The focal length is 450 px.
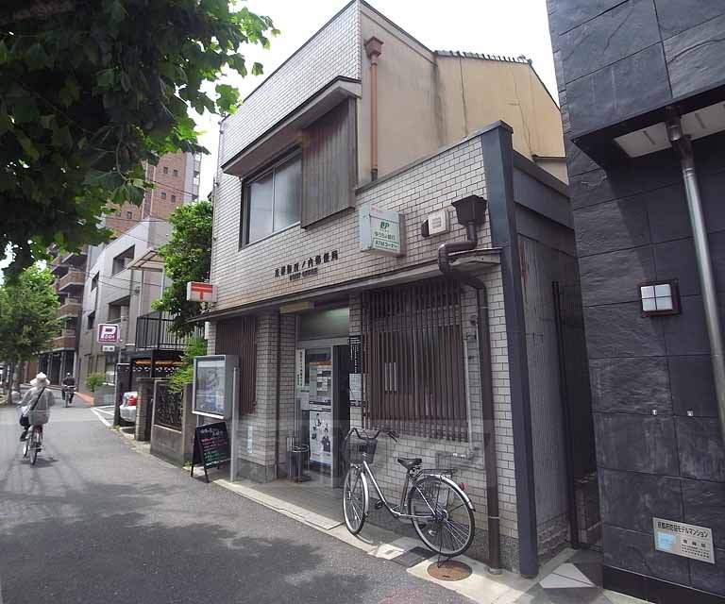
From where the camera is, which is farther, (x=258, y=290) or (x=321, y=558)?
(x=258, y=290)

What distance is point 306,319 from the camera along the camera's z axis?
8.09 m

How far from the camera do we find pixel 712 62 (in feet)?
11.8

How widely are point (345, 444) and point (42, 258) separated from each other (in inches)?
185

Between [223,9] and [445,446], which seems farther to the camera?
[445,446]

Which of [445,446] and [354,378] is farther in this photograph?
[354,378]

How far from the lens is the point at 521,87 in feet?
34.7

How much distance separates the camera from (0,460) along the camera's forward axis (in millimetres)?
9984

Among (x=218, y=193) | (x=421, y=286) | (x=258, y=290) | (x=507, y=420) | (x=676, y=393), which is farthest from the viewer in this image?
(x=218, y=193)

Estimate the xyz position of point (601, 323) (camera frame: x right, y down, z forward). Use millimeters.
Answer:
(2237, 199, 4219)

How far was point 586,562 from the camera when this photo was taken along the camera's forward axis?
4.60m

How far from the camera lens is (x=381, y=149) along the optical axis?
7.11 metres

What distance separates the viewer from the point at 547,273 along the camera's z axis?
550 cm

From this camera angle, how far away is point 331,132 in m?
7.21

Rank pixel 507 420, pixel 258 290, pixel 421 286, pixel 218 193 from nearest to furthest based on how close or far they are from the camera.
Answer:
pixel 507 420 → pixel 421 286 → pixel 258 290 → pixel 218 193

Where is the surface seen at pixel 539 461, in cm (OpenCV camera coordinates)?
(188, 170, 480)

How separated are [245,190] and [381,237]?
503 cm

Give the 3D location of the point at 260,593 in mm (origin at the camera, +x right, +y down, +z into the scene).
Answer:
(-922, 2621, 4062)

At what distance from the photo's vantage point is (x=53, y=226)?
520 cm

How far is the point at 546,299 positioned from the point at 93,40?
16.7 feet

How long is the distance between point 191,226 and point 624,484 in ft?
39.7

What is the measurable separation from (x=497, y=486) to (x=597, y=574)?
1.19 m

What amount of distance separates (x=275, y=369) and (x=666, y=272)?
5934mm
